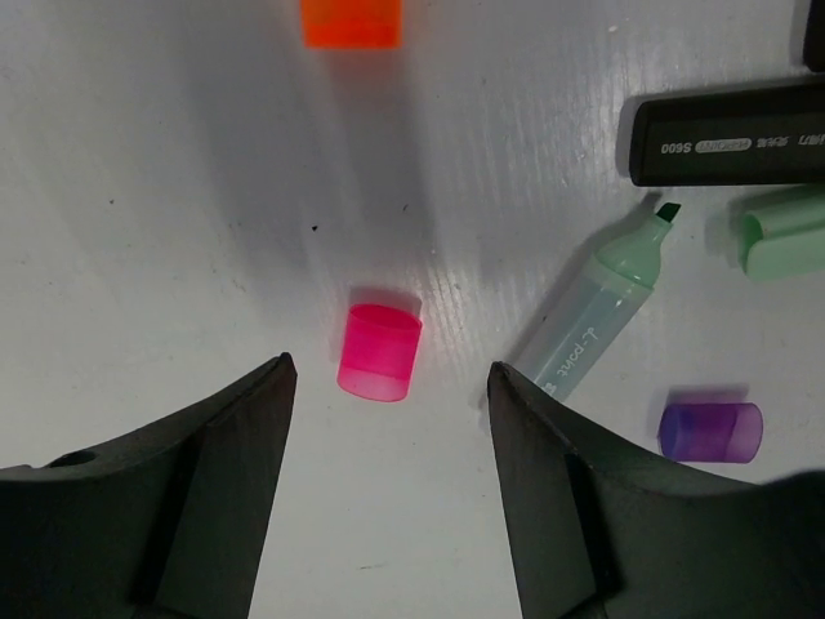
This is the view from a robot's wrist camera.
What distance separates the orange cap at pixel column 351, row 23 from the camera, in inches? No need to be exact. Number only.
5
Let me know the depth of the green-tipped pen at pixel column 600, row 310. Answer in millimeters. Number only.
165
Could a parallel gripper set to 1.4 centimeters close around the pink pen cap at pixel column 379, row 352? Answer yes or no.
no
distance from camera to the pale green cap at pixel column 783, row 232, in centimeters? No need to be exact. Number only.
15
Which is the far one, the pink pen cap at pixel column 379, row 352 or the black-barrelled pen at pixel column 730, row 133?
pink pen cap
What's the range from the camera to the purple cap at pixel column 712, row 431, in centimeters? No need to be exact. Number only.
19
